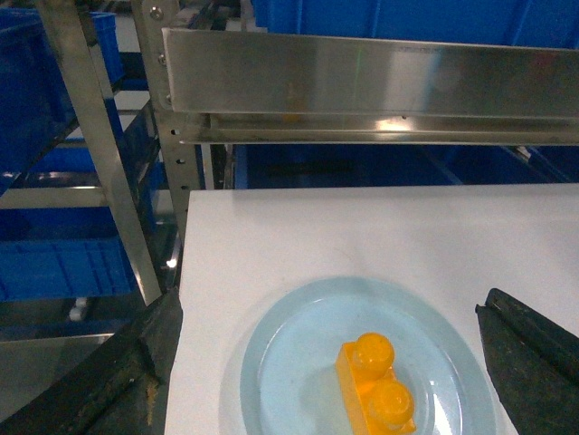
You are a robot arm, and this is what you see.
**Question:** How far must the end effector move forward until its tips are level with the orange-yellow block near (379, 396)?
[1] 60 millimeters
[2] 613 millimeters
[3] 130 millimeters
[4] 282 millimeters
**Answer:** 1

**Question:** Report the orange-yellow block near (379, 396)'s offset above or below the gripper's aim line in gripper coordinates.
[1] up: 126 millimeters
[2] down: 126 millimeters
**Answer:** 2

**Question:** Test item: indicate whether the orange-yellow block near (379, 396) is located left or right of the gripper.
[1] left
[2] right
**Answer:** 2

